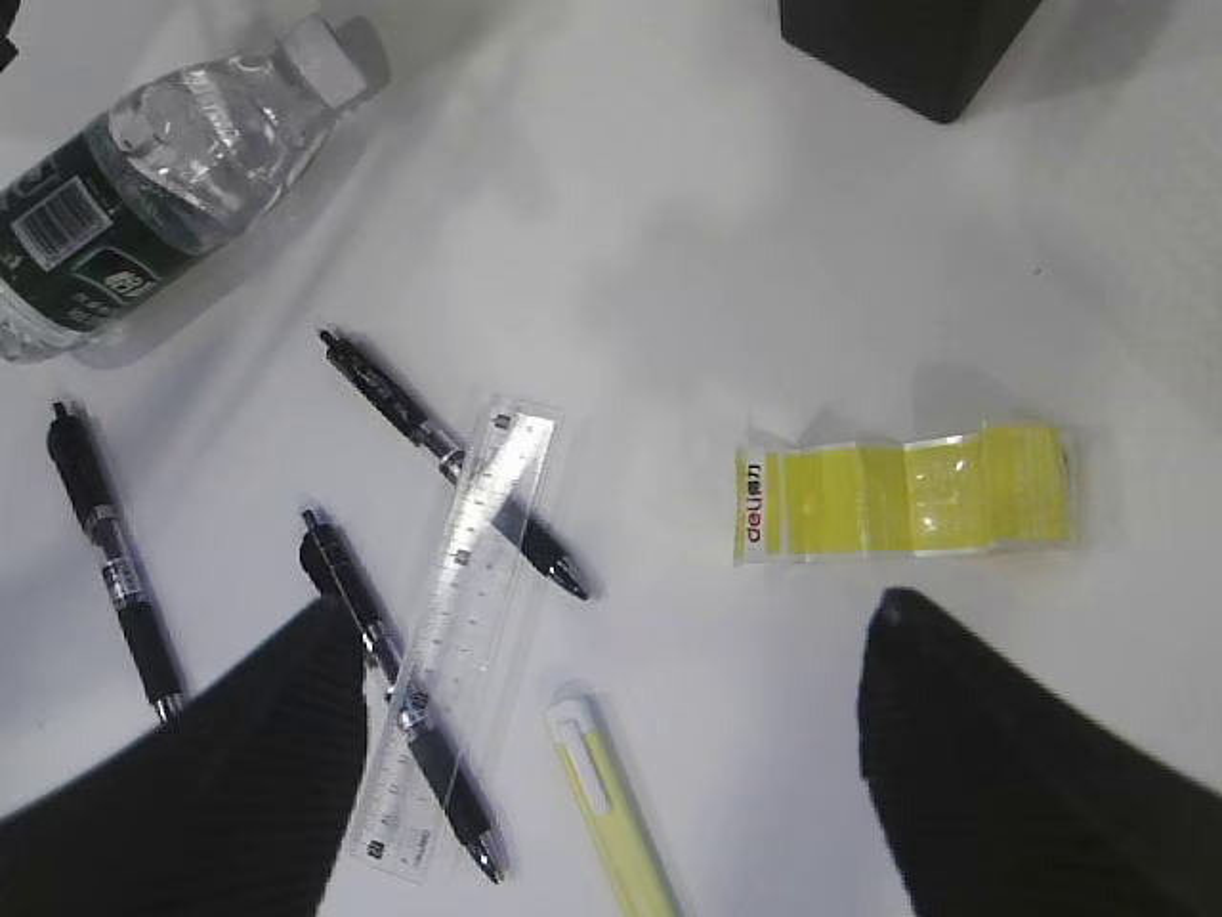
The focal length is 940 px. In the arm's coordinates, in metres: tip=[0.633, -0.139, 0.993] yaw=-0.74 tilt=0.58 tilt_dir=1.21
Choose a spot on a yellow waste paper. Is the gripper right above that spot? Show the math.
Yellow waste paper: pixel (990, 488)
Where the gripper would land: (733, 560)
Gap right in the picture ≈ 0.079 m
Gap up in the picture ≈ 0.022 m
Picture right, in the arm's axes = (cos(yaw), sin(yaw)) = (cos(-0.74), sin(-0.74)) = (0.738, -0.674)
Picture up, in the arm's axes = (-sin(yaw), cos(yaw)) = (0.674, 0.738)
Move = gap right × picture right + gap up × picture up = 0.079 × (0.738, -0.674) + 0.022 × (0.674, 0.738) = (0.073, -0.037) m
New position = tip + move = (0.633, -0.139) + (0.073, -0.037) = (0.706, -0.176) m
Distance to move = √(0.073² + (-0.037)²) = 0.082 m
Lined up (within 0.02 m)? 0.082 ≥ 0.02, so no
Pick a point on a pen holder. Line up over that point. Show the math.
Pen holder: pixel (927, 52)
Where the gripper would land: (733, 560)
Gap right in the picture ≈ 0.065 m
Gap up in the picture ≈ 0.161 m
Picture right, in the arm's axes = (cos(yaw), sin(yaw)) = (cos(-0.74), sin(-0.74)) = (0.738, -0.674)
Picture up, in the arm's axes = (-sin(yaw), cos(yaw)) = (0.674, 0.738)
Move = gap right × picture right + gap up × picture up = 0.065 × (0.738, -0.674) + 0.161 × (0.674, 0.738) = (0.156, 0.075) m
New position = tip + move = (0.633, -0.139) + (0.156, 0.075) = (0.789, -0.064) m
Distance to move = √(0.156² + 0.075²) = 0.173 m
Already lined up (within 0.02 m)? 0.173 ≥ 0.02, so no
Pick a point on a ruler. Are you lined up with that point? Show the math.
Ruler: pixel (396, 831)
Where the gripper would land: (733, 560)
Gap right in the picture ≈ -0.118 m
Gap up in the picture ≈ -0.093 m
Picture right, in the arm's axes = (cos(yaw), sin(yaw)) = (cos(-0.74), sin(-0.74)) = (0.738, -0.674)
Picture up, in the arm's axes = (-sin(yaw), cos(yaw)) = (0.674, 0.738)
Move = gap right × picture right + gap up × picture up = -0.118 × (0.738, -0.674) + (-0.093) × (0.674, 0.738) = (-0.150, 0.011) m
New position = tip + move = (0.633, -0.139) + (-0.150, 0.011) = (0.483, -0.128) m
Distance to move = √((-0.150)² + 0.011²) = 0.150 m
Lined up (within 0.02 m)? 0.150 ≥ 0.02, so no
